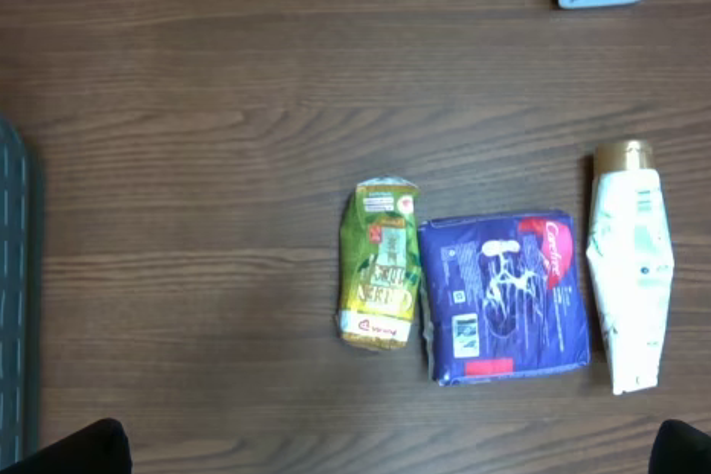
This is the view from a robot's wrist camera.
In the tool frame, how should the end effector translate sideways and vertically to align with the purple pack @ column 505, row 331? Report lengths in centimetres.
Right 9.5 cm and down 13.3 cm
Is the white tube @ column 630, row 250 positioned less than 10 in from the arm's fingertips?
No
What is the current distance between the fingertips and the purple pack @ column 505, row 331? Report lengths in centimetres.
29.7 cm
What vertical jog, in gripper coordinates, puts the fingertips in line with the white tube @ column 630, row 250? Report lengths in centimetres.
Down 9.3 cm
